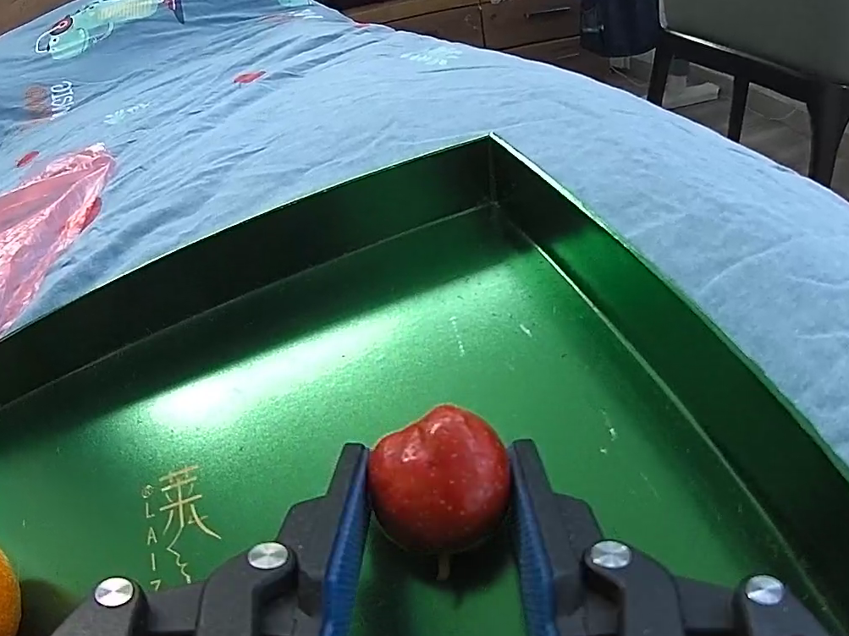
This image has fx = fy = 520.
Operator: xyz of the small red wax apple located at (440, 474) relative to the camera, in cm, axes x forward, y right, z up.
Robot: (10.1, 0.1, -3.0)
